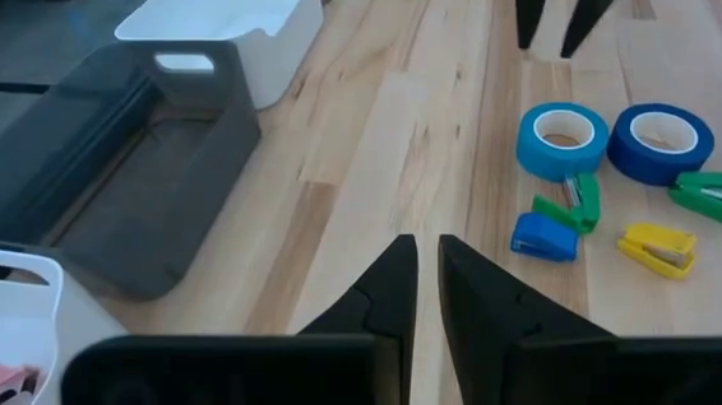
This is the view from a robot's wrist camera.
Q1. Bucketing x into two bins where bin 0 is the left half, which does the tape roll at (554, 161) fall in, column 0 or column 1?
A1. column 1

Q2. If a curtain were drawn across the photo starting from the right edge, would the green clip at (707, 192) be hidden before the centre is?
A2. yes

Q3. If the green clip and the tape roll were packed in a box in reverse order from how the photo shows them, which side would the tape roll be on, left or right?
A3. right

